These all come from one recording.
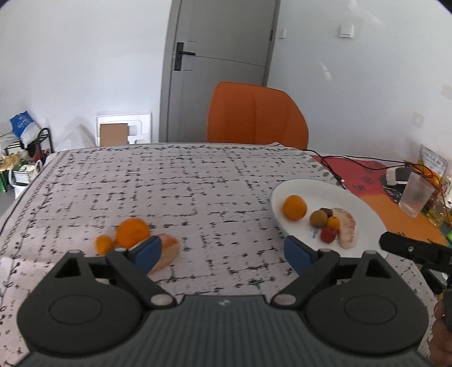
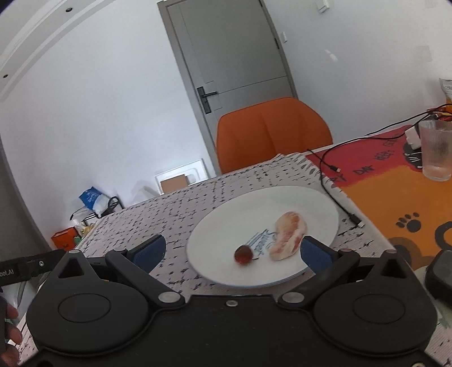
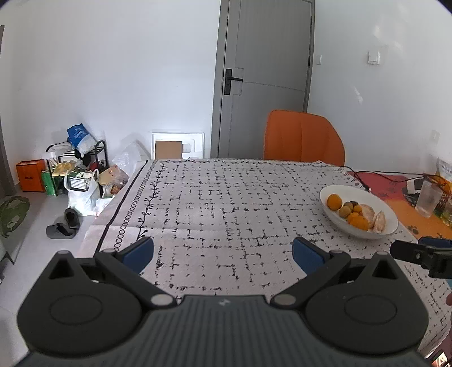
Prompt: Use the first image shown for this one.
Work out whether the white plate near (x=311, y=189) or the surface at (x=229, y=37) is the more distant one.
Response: the surface at (x=229, y=37)

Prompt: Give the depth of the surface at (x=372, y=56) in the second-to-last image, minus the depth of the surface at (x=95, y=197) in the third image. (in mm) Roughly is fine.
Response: -896 mm

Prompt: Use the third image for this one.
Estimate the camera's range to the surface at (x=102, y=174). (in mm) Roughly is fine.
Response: 1580 mm

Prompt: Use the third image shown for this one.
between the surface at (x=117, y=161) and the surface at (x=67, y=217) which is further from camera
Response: the surface at (x=117, y=161)

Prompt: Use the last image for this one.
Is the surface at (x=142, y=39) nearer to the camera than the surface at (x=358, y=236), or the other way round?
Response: the surface at (x=358, y=236)

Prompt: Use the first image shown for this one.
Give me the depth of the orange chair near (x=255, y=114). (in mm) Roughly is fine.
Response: 829 mm

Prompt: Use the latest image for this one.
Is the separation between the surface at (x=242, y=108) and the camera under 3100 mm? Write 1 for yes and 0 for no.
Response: 1

